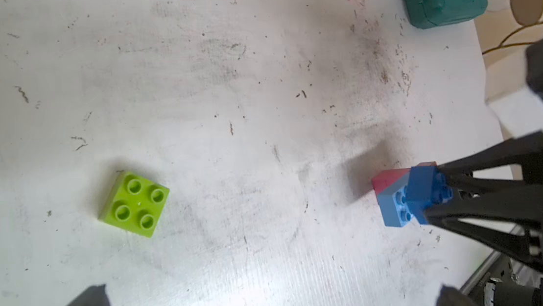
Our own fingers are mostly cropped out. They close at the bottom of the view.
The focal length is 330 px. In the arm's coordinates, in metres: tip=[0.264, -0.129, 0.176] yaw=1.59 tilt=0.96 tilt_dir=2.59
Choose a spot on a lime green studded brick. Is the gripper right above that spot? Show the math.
Lime green studded brick: at (132, 211)
Going straight down, the gripper lands at: (123, 260)
Error right in the image ≈ -0.004 m
Error up in the image ≈ 0.028 m
Image right, in the arm's axes = (cos(yaw), sin(yaw)) = (cos(1.59), sin(1.59)) = (-0.019, 1.000)
Image up, in the arm's axes = (-sin(yaw), cos(yaw)) = (-1.000, -0.019)
Move = error right · image right + error up · image up = -0.004 · (-0.019, 1.000) + 0.028 · (-1.000, -0.019) = (-0.028, -0.005) m
Goal = tip + move = (0.264, -0.129) + (-0.028, -0.005) = (0.236, -0.134) m
Length of the move = √((-0.028)² + (-0.005)²) = 0.028 m
Lined up (within 0.02 m)? 0.028 ≥ 0.02, so no
